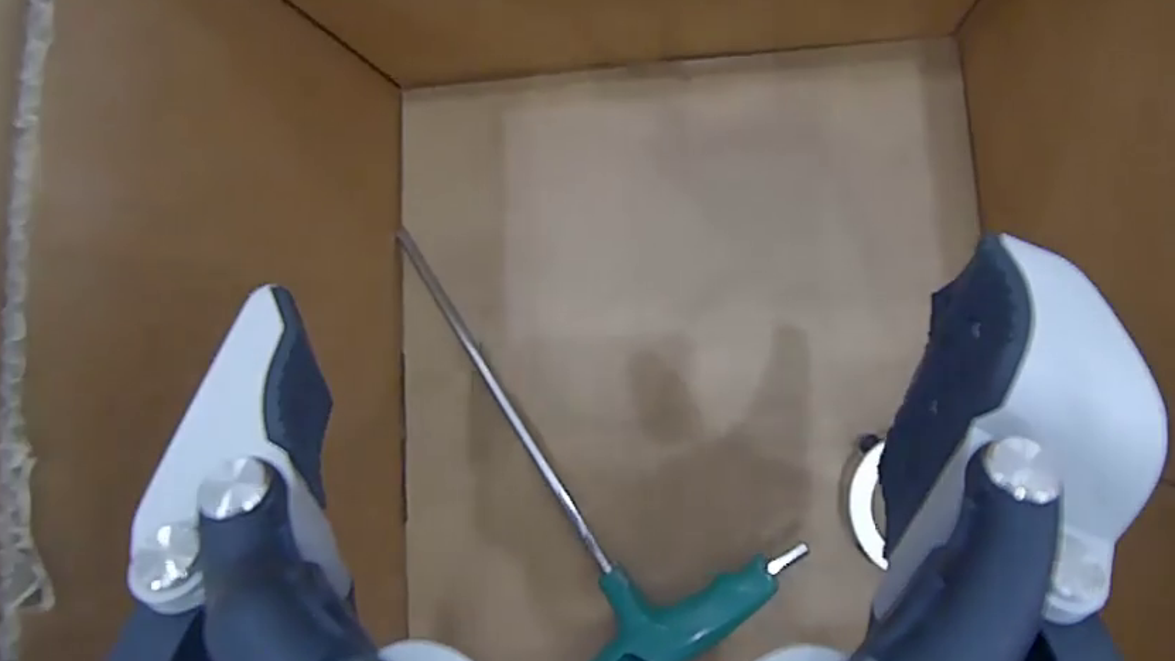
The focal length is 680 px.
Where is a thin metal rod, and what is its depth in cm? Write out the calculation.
Position in the image: (569, 506)
Endpoints: (399, 229), (609, 572)
Size in the image = sqrt((609 - 399)**2 + (572 - 229)**2) = 402 px
Physical size ~ 15.2 cm
Depth = focal length * physical size / size in the image = 680 * 15.2 / 402 = 25.7 cm
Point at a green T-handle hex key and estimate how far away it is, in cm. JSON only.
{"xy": [656, 640], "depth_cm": 22.4}
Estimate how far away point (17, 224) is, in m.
0.128
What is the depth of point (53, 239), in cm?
13.3
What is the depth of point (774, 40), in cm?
24.8
